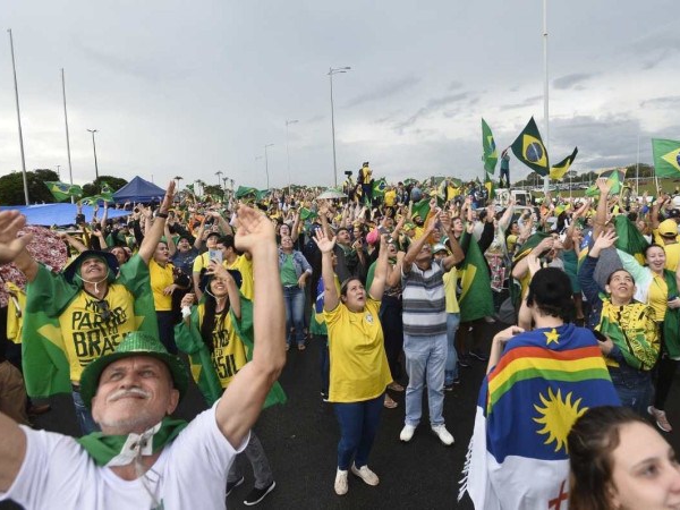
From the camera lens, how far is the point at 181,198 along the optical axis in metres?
29.4

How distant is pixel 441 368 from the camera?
4.03 m

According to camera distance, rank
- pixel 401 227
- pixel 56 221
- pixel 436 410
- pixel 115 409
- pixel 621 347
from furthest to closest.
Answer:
pixel 56 221 > pixel 401 227 > pixel 436 410 > pixel 621 347 > pixel 115 409

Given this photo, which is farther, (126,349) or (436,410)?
(436,410)

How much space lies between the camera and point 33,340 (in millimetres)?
3210

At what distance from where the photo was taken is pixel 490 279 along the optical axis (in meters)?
5.73

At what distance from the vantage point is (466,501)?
10.6 ft

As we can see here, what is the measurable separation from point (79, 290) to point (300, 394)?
2.83 meters

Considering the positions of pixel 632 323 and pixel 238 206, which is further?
pixel 632 323

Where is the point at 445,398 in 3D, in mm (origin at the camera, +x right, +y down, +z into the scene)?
(1218, 1647, 4845)

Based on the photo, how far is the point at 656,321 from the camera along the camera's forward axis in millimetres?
3724

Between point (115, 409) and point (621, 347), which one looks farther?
point (621, 347)

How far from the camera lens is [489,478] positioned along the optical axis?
7.22 feet

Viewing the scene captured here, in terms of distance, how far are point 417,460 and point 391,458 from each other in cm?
23

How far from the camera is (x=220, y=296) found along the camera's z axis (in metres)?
3.57

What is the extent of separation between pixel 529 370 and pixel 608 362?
5.01 feet

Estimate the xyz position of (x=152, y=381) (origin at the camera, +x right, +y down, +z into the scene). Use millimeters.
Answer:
(-762, 514, 1713)

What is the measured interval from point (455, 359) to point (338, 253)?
398 centimetres

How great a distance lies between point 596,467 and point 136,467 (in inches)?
59.9

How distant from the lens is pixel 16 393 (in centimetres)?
387

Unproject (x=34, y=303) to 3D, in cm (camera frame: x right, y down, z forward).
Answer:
(-227, 36, 313)

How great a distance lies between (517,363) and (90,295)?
3.13 m

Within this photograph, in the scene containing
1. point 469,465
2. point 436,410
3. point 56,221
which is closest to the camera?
point 469,465
